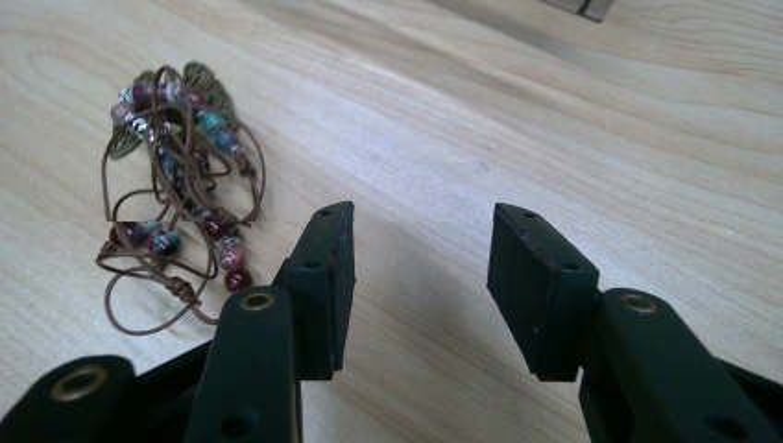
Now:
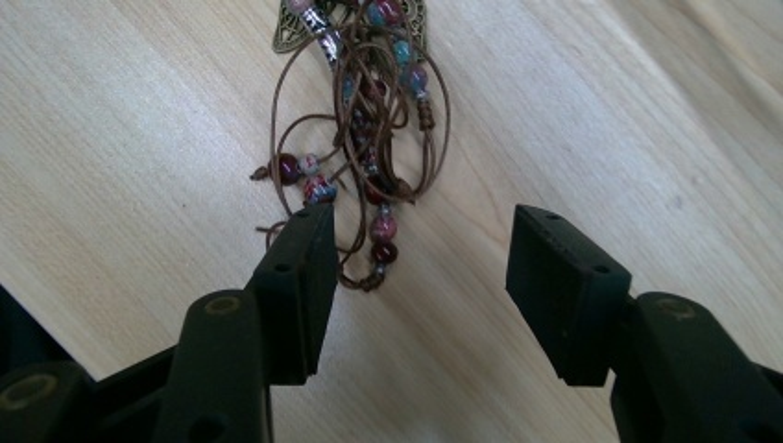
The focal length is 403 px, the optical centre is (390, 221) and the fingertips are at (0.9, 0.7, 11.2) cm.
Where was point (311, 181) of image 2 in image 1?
[151, 235]
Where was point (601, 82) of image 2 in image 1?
[381, 104]
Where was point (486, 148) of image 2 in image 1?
[306, 176]
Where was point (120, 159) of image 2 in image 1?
out of view
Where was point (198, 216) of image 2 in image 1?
[47, 311]
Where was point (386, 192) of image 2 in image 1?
[222, 226]
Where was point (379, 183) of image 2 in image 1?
[212, 220]
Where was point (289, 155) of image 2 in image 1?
[128, 222]
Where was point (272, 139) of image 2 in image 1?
[107, 213]
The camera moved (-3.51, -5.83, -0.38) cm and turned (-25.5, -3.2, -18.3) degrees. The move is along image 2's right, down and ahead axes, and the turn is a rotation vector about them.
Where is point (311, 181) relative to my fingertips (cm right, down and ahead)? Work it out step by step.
Same point in image 1: (151, 235)
Lens distortion: small
Without the rotation = (151, 235) rotated by (25.5, 3.2, 18.3) degrees = (190, -33)
Parallax in y = -33 - 181 = -214 px
Pixels from centre = -33 - 221 = -254 px
Depth = (focal length · move down - pixels from centre · move ahead) / parallax = (403 · (-5.83) - (-254) · (-0.38)) / (-214) = (-2349.49 - 96.52) / (-214) = -2446.01 / (-214) = 11.4 cm
Right of the camera = (x - centre x) · depth / focal length = (311 - 390) · 11.4 / 403 = -2.2 cm
Down from the camera = (y - centre y) · depth / focal length = (181 - 221) · 11.4 / 403 = -1.1 cm
Offset = (right, down, depth) - fingertips = (-2.2, -1.1, 11.4) - (0.9, 0.7, 11.2) = (-3.1, -1.8, 0.2) cm
Would closing now pinch that exact spot? maybe
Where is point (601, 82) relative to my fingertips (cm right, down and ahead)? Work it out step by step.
Same point in image 1: (381, 104)
Lens distortion: small
Without the rotation = (381, 104) rotated by (25.5, 3.2, 18.3) degrees = (486, -126)
Parallax in y = -126 - 82 = -208 px
Pixels from centre = -126 - 221 = -347 px
Depth = (focal length · move down - pixels from centre · move ahead) / parallax = (403 · (-5.83) - (-347) · (-0.38)) / (-208) = (-2349.49 - 131.86) / (-208) = -2481.35 / (-208) = 11.9 cm
Right of the camera = (x - centre x) · depth / focal length = (601 - 390) · 11.9 / 403 = 6.2 cm
Down from the camera = (y - centre y) · depth / focal length = (82 - 221) · 11.9 / 403 = -4.1 cm
Offset = (right, down, depth) - fingertips = (6.2, -4.1, 11.9) - (0.9, 0.7, 11.2) = (5.3, -4.8, 0.7) cm
Would closing now pinch that exact spot? no
